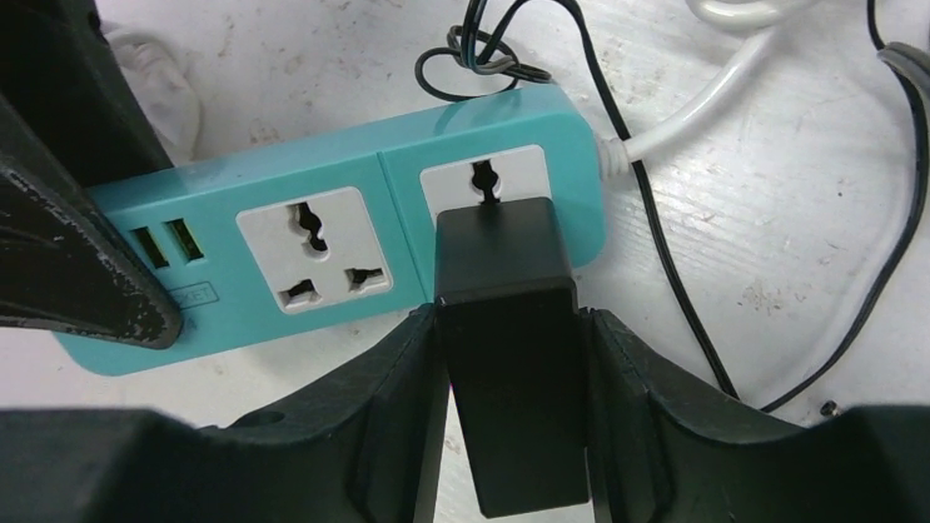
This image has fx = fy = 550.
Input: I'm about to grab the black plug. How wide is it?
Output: ~3.1 cm
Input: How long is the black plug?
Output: ~8.9 cm
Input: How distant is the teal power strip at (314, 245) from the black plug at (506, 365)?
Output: ~6.8 cm
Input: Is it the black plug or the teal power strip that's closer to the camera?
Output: The black plug
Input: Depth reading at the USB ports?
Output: ~14.4 cm
